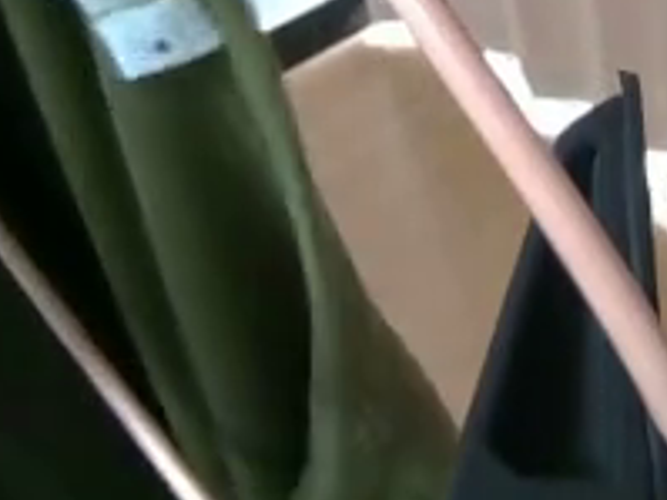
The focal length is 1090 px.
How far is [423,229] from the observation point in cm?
156.4

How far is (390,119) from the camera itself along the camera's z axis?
5.669 ft

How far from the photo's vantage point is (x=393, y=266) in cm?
153.8

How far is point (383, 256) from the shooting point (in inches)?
61.35

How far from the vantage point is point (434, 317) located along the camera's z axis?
4.790 feet

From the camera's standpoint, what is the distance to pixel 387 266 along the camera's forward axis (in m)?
1.543
